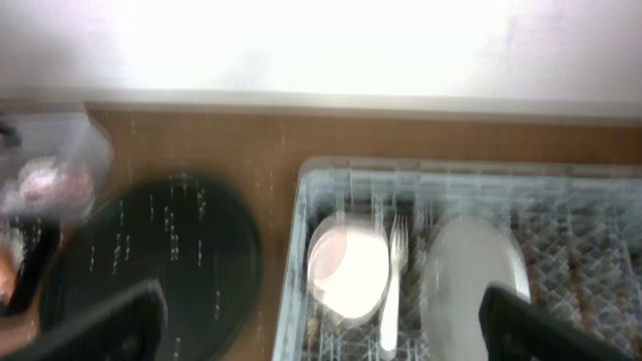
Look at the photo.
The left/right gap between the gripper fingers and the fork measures 91 millimeters right.
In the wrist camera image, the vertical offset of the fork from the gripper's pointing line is 282 millimeters down.
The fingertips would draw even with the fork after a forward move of 238 millimeters.
